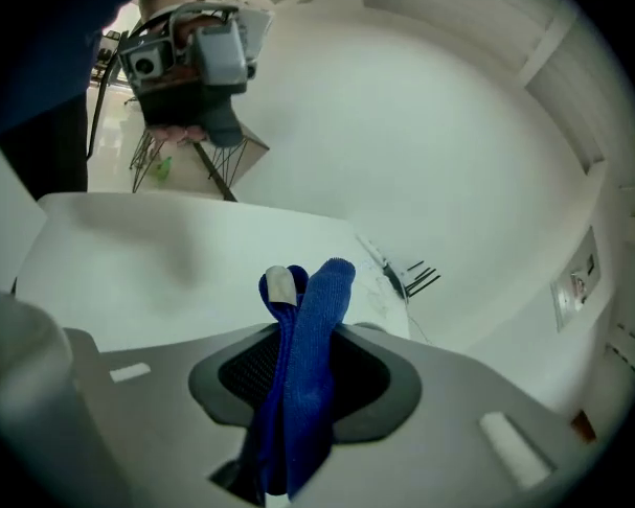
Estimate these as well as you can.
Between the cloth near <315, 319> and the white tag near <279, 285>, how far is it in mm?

33 mm.

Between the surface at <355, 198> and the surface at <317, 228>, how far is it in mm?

580 mm.

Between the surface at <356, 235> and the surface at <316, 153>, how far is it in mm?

683 mm.

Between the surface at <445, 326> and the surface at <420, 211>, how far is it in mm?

805 mm.

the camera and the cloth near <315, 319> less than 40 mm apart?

No.

